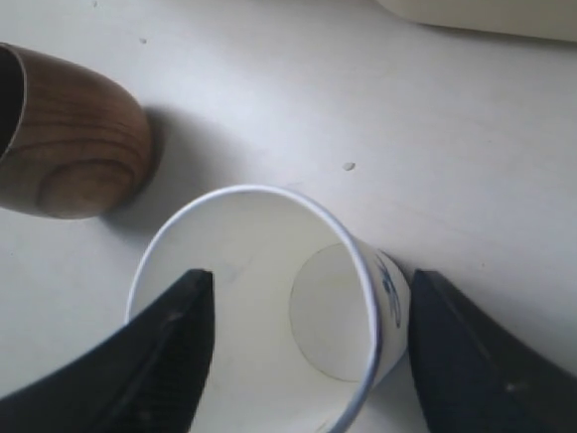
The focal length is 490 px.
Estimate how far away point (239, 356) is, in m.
0.17
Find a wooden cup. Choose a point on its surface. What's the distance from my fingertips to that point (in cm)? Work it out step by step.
Where the fingertips would meet: at (313, 303), depth ≈ 12.0 cm
Wooden cup: at (75, 140), depth ≈ 20.9 cm
Ahead = object depth - fingertip depth = 20.9 - 12.0 = 8.9 cm
Right of the fingertips ≈ -10.1 cm
Down from the fingertips ≈ -4.6 cm
Straight-line distance = √(ahead² + right² + down²) = √(8.9² + (-10.1)² + (-4.6)²) = 14.2 cm
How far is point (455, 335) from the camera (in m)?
0.09
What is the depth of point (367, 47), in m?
0.22
